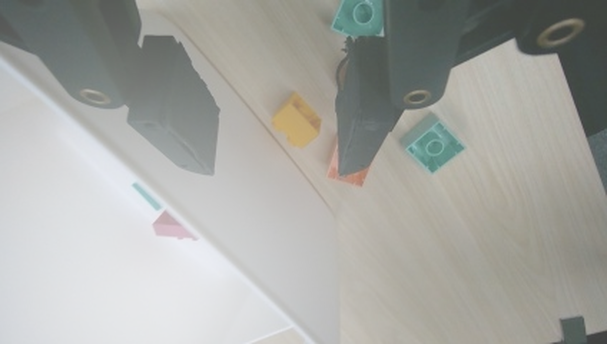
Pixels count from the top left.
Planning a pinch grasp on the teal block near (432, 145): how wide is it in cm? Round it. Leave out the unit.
3

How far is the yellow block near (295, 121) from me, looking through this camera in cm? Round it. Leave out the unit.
22

